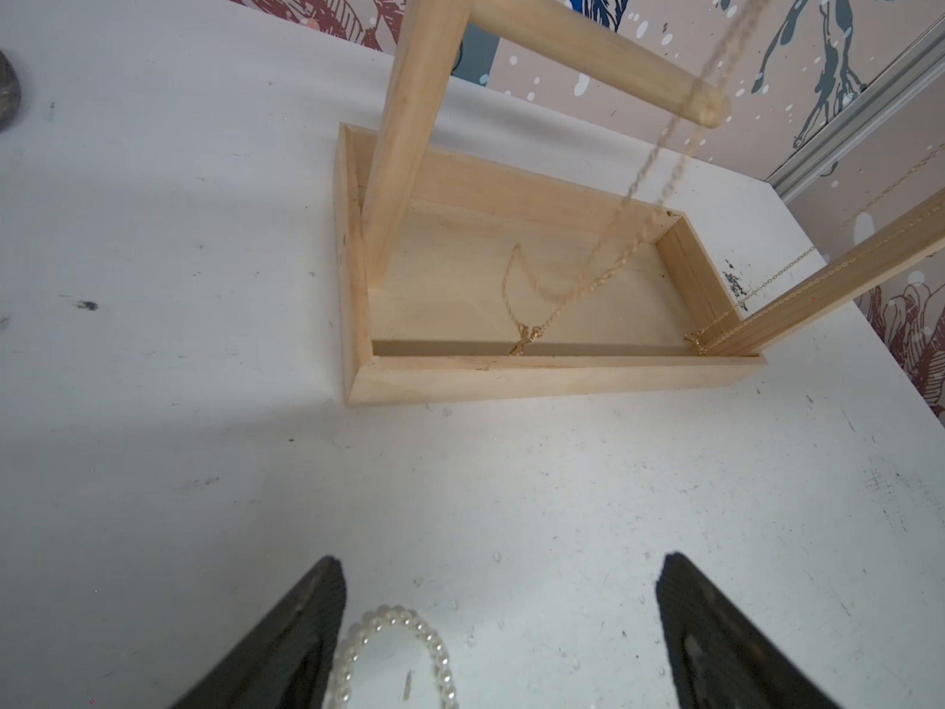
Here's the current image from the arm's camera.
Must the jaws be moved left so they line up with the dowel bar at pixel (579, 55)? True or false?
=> false
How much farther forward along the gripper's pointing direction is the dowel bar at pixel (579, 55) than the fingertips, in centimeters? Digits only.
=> 11.3
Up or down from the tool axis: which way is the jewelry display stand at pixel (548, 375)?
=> down
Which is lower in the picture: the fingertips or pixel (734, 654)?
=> pixel (734, 654)
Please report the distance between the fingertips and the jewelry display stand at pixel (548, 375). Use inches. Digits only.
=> 5.1
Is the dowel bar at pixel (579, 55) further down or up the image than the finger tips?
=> up
